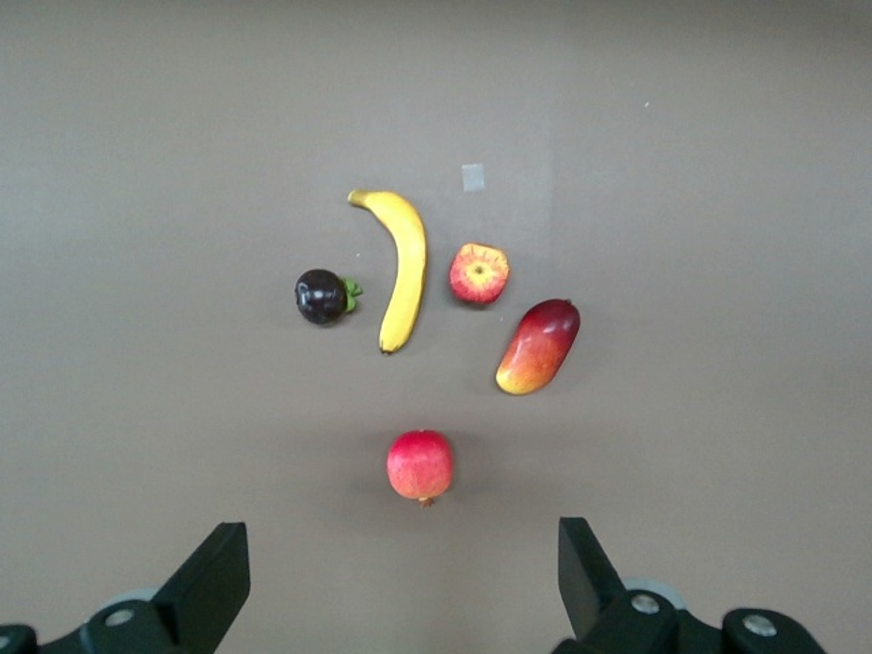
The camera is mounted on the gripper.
The true width of the red-yellow apple is 2.5 inches.
The distance separating the red-yellow apple located at (478, 275) and the round red fruit located at (420, 465) is roughly 8.5 inches.
A string stretched from the long red fruit located at (537, 348) to the yellow banana located at (403, 266) would measure 6.8 inches.
The round red fruit located at (420, 465) is roughly 3.0 inches across.
